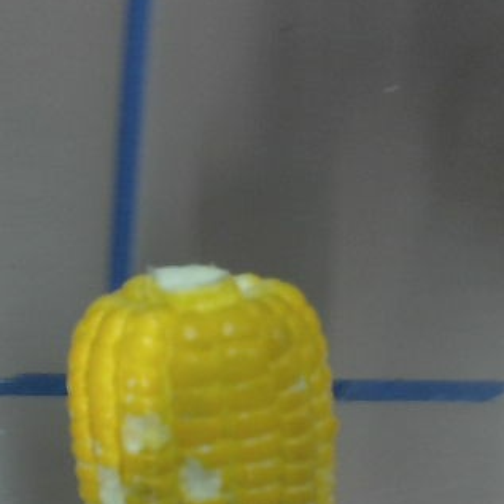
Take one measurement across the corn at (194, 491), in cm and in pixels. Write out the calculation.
Physical span ~ 4.4 cm
Edge pixels: (80, 491), (331, 491)
Span in pixels = 331 - 80 = 251 px
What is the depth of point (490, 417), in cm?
34.2
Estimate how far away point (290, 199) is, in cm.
31.1
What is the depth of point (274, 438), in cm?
11.8
